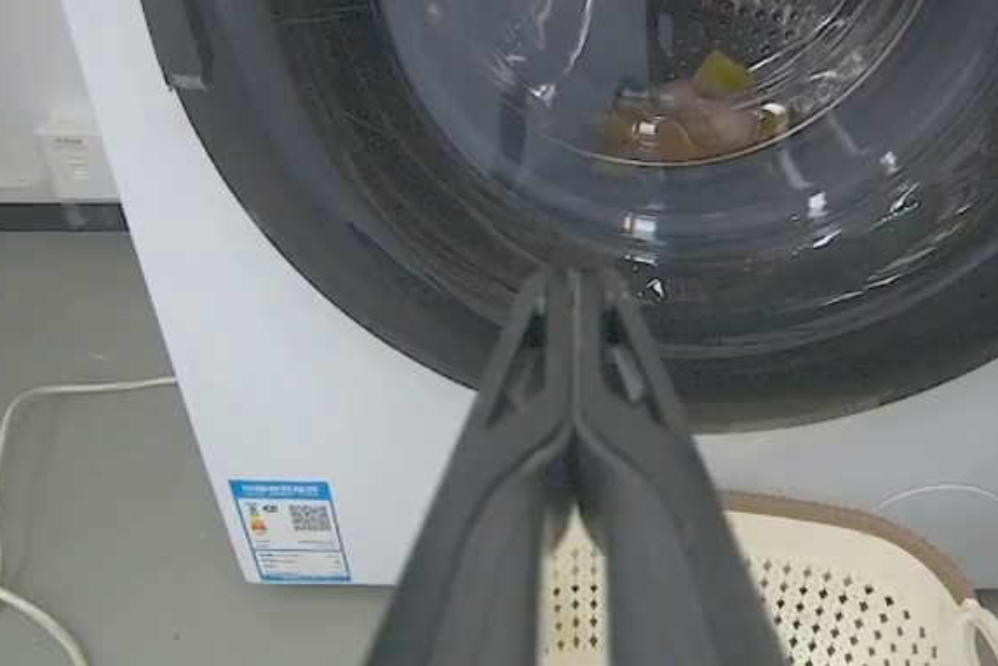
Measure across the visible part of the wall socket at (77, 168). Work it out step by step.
Real span ≈ 10.9 cm
Edge pixels: (64, 120), (87, 201)
Span in the image = √((87 - 64)² + (201 - 120)²) = 84 px
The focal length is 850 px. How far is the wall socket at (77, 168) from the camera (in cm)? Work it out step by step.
Depth = focal length × real span / span in the image = 850 × 10.9 / 84 = 110.3 cm
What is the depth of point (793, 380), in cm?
45.8
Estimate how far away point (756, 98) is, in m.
0.461
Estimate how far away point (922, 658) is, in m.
0.518
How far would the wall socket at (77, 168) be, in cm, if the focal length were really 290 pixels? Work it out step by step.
Depth = focal length × real span / span in the image = 290 × 10.9 / 84 = 37.6 cm
